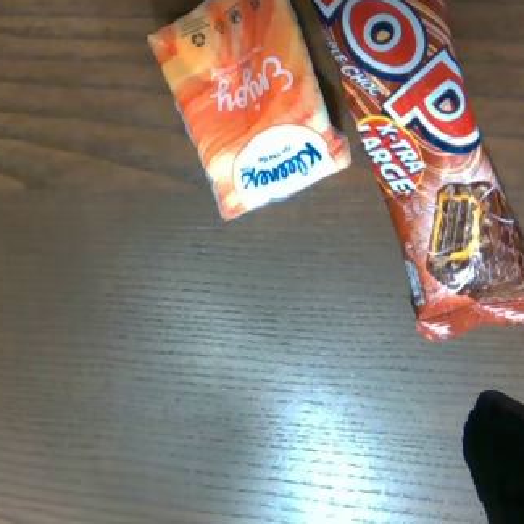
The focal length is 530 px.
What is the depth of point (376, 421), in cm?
23.2
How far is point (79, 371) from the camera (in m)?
0.25
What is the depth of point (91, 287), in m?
0.24
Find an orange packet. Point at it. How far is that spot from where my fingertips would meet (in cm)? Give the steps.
Where the fingertips would meet: pixel (208, 420), depth ≈ 9.5 cm
Orange packet: pixel (232, 57), depth ≈ 18.3 cm
Ahead = object depth − fingertip depth = 18.3 − 9.5 = 8.8 cm
Right of the fingertips ≈ 0.8 cm
Down from the fingertips ≈ -9.6 cm
Distance = √(ahead² + right² + down²) = √(8.8² + 0.8² + (-9.6)²) = 13.0 cm
